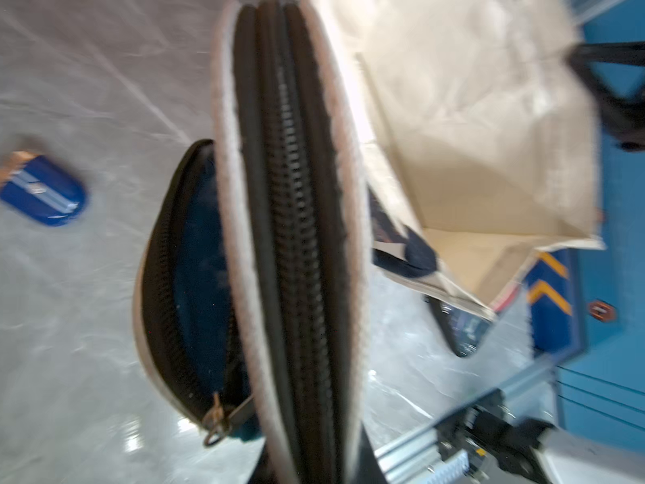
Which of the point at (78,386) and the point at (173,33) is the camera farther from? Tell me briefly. The point at (173,33), it's more distant.
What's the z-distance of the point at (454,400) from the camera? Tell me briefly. 22.0 inches.
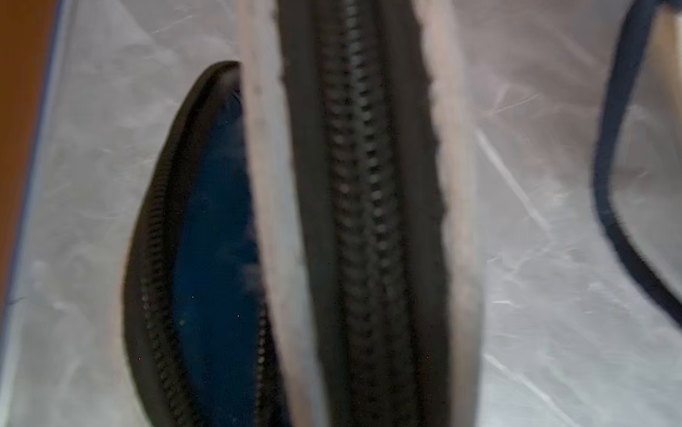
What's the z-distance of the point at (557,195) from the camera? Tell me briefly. 14.2 inches.
